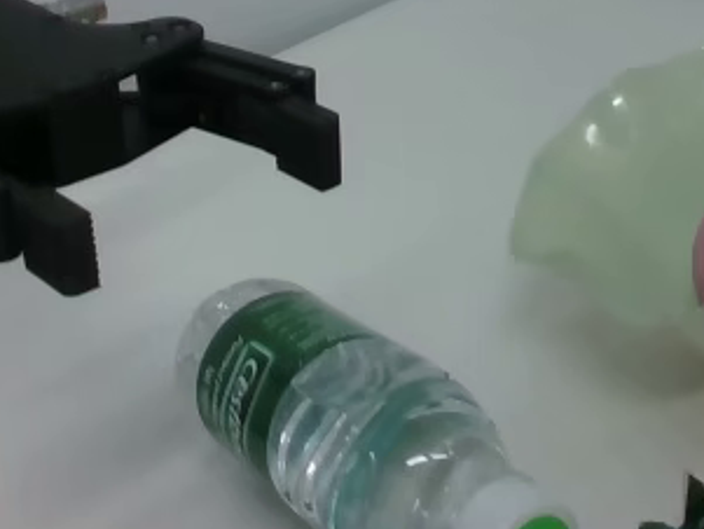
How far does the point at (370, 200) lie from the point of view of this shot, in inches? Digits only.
26.3

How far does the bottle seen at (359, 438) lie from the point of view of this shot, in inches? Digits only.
16.0

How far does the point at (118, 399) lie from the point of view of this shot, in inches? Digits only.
22.9

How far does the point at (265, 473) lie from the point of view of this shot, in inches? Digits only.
17.5

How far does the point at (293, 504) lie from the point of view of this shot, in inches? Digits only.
17.0

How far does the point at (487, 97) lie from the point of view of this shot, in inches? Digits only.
29.0

